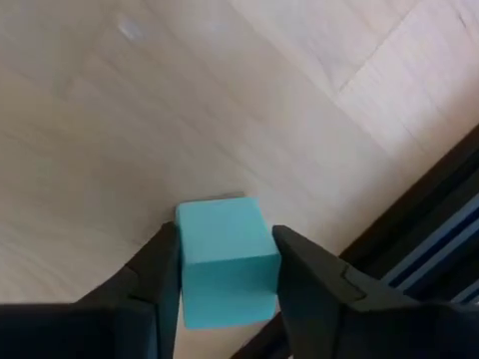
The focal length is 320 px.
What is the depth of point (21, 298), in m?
0.118
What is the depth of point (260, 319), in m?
0.101
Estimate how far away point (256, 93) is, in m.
0.099
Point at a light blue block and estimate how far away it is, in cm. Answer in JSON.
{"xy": [230, 249], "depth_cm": 9.1}
